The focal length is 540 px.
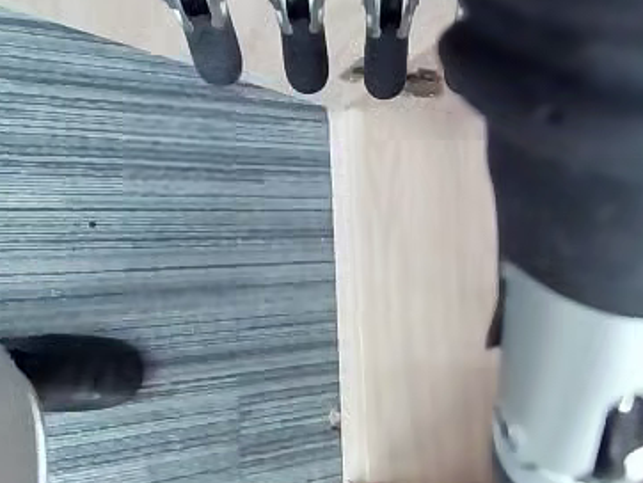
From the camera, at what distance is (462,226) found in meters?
0.656

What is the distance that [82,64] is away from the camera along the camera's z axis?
1.902 feet

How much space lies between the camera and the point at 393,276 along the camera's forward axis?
2.044 ft

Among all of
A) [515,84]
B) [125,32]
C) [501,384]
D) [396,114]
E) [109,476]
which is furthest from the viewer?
[396,114]

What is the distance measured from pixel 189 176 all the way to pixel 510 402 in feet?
1.891

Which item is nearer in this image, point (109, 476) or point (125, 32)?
point (125, 32)

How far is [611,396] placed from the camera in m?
0.060

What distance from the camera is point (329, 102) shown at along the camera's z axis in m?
0.613

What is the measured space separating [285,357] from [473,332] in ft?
0.740

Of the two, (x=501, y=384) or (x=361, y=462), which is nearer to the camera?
(x=501, y=384)

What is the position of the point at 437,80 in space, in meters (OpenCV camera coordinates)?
(0.118, -0.164, 0.525)

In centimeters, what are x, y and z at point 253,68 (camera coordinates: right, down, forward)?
(-7.1, -18.2, 55.2)

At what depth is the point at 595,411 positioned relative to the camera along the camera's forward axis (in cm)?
6.2

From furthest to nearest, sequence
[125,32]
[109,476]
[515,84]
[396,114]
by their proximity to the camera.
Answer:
[396,114] → [109,476] → [125,32] → [515,84]

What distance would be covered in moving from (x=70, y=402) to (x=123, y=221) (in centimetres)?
18.0

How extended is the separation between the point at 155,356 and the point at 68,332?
8.6 centimetres

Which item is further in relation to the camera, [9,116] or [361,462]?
[361,462]

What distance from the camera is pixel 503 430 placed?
0.076m

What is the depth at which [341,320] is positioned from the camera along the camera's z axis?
653 mm

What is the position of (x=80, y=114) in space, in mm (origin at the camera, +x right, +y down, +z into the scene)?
(-251, -135, 577)

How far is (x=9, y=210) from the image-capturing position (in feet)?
1.808

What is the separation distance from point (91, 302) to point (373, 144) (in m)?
0.343

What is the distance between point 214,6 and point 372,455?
55.6cm
